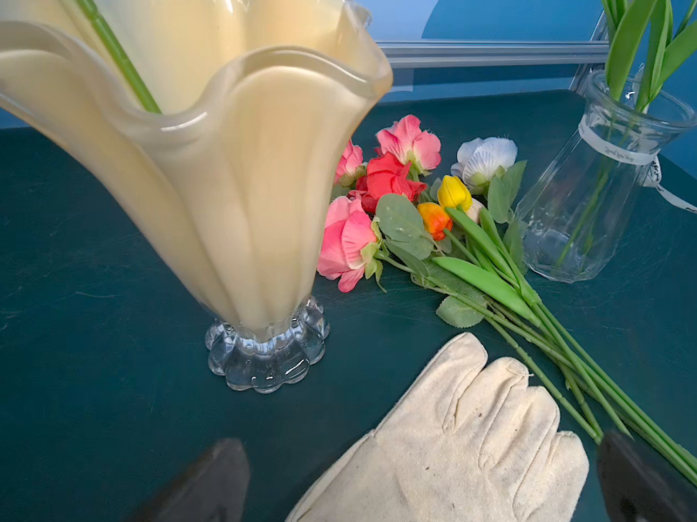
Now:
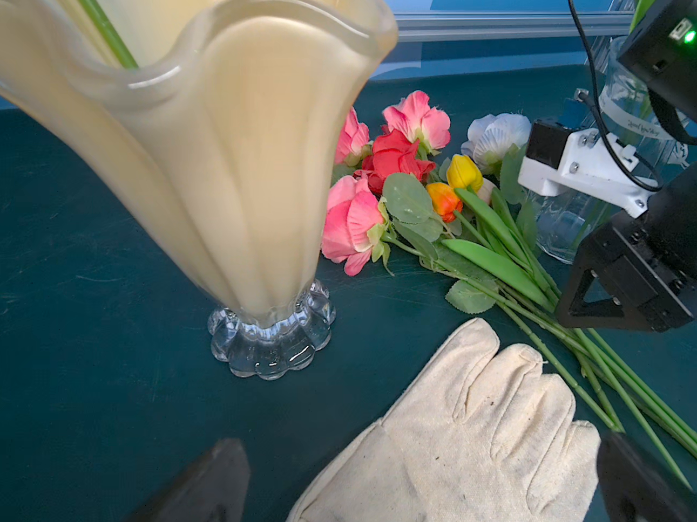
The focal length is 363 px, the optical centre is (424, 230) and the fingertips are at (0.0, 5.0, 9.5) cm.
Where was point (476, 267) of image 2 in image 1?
[465, 283]
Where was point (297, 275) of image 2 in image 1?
[294, 292]
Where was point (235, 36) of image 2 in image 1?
[252, 83]
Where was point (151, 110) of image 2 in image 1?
[180, 149]
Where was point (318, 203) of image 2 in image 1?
[317, 225]
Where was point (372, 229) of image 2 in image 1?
[365, 247]
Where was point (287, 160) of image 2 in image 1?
[291, 187]
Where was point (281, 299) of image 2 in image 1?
[278, 314]
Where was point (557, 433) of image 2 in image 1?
[543, 443]
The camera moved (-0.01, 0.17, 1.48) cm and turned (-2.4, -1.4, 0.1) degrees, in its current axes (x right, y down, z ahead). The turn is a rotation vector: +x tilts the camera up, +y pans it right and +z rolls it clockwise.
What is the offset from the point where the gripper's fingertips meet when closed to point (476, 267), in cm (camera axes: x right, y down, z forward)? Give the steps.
Same point in image 1: (465, 283)
Lens distortion: small
Without the rotation = (465, 283) rotated by (2.4, 1.4, -0.1) degrees = (474, 268)
Shift in x = 474 − 476 = -2 px, too small to triangulate
Depth ≈ 32.2 cm
Right of the camera ≈ 4.7 cm
Down from the camera ≈ 3.1 cm
From the fingertips = (right, down, depth) − fingertips = (4.7, 3.1, 32.2) − (0.0, 5.0, 9.5) = (4.7, -1.9, 22.7) cm
Is that point where the fingertips would close? no
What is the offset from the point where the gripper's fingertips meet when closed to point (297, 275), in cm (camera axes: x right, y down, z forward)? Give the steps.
Same point in image 1: (294, 292)
Lens distortion: small
Without the rotation = (294, 292) rotated by (2.4, 1.4, -0.1) degrees = (305, 276)
Shift in x = 305 − 297 = 8 px, too small to triangulate
Depth ≈ 19.8 cm
Right of the camera ≈ -6.9 cm
Down from the camera ≈ 2.3 cm
From the fingertips = (right, down, depth) − fingertips = (-6.9, 2.3, 19.8) − (0.0, 5.0, 9.5) = (-6.9, -2.7, 10.3) cm
Is that point where the fingertips would close? no
